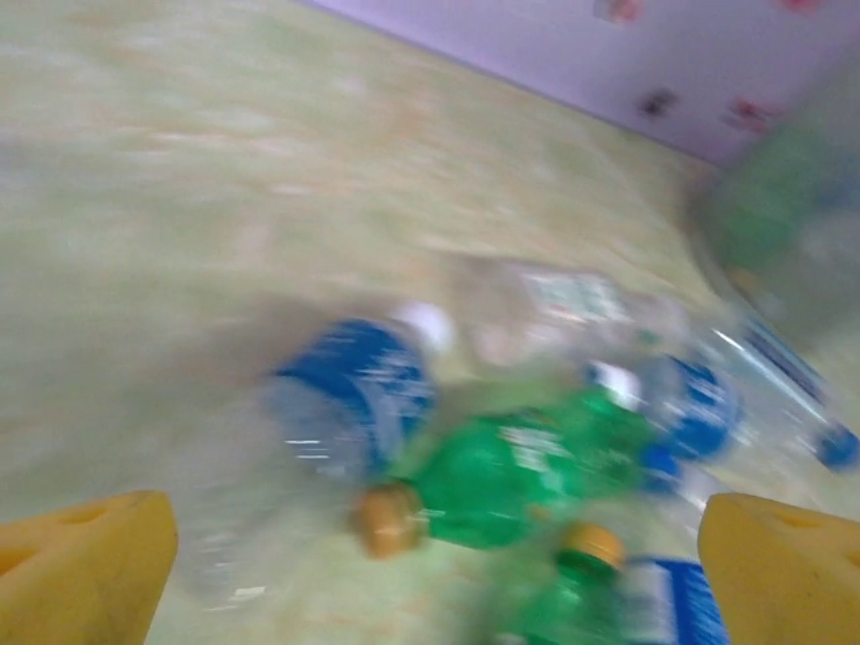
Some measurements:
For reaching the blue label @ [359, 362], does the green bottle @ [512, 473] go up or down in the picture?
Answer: up
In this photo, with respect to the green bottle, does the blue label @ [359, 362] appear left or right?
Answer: left
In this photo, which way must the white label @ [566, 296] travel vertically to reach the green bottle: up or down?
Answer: down
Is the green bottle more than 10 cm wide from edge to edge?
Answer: no
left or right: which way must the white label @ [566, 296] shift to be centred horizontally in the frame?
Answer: left
